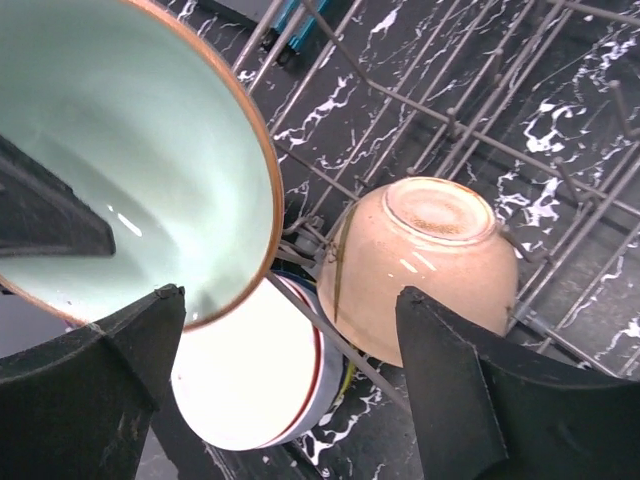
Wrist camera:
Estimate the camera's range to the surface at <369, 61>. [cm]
I'd say 41.9 cm.
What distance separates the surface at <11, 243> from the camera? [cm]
Depth: 13.7 cm.
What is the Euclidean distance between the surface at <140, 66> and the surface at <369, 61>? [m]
It comes to 0.332 m.
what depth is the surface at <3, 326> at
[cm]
The surface at <3, 326> sits about 63.7 cm away.
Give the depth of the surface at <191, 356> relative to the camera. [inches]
About 12.2 in.
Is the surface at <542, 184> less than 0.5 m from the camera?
yes
